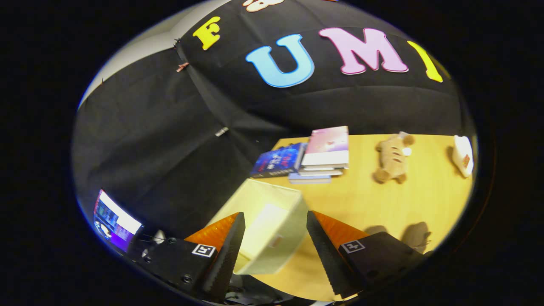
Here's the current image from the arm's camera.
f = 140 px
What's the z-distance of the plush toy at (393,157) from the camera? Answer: 33.7cm
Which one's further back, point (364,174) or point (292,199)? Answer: point (364,174)
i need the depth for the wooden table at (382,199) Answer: 31.0cm
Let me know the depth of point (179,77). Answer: 74.9cm
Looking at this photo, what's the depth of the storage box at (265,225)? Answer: 44.6cm
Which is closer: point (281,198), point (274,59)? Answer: point (281,198)
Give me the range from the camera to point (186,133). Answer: 84.1cm
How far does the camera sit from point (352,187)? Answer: 41.5cm
